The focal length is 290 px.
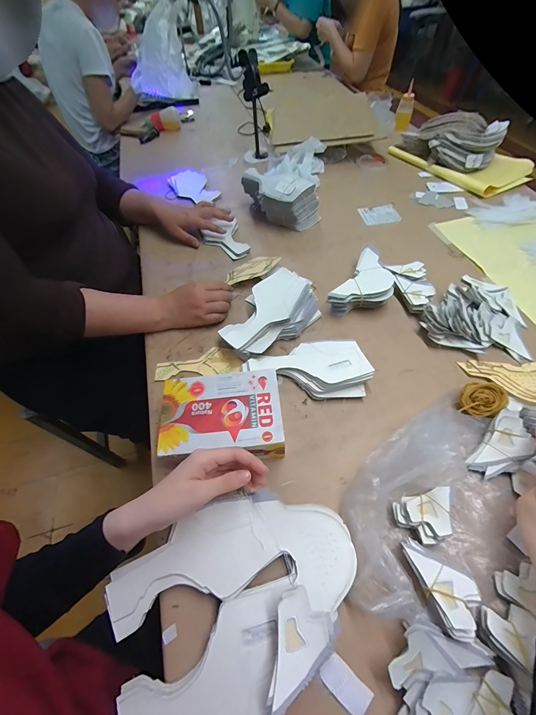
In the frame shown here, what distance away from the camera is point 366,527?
348mm

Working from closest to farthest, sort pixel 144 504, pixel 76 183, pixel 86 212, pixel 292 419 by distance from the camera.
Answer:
1. pixel 144 504
2. pixel 292 419
3. pixel 76 183
4. pixel 86 212

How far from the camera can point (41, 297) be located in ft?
1.552

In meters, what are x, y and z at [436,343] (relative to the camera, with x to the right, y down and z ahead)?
(0.283, -0.023, 0.492)

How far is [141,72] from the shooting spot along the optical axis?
583mm

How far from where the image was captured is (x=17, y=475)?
1119 millimetres

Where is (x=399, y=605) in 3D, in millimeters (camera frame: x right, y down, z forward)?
(130, 245, 290)

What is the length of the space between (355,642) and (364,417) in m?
0.250

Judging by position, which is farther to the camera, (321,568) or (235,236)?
(235,236)

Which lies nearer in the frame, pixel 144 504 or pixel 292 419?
pixel 144 504

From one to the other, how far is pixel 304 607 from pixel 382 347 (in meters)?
0.375

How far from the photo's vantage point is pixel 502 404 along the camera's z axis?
1.297 feet

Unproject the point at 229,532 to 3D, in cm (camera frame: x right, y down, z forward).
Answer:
(-4.5, 20.5, 34.4)

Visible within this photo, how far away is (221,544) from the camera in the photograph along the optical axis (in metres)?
0.339

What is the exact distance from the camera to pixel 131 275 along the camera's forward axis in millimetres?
634

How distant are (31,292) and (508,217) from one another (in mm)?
956

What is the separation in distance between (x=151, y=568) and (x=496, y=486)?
43.0 cm

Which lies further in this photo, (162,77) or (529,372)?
(162,77)

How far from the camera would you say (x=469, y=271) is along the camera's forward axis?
1.906 feet

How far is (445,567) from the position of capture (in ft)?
1.031

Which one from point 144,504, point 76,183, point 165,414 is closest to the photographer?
point 144,504

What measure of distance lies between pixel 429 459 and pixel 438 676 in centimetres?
19.3

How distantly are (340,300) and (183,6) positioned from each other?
6.191 feet
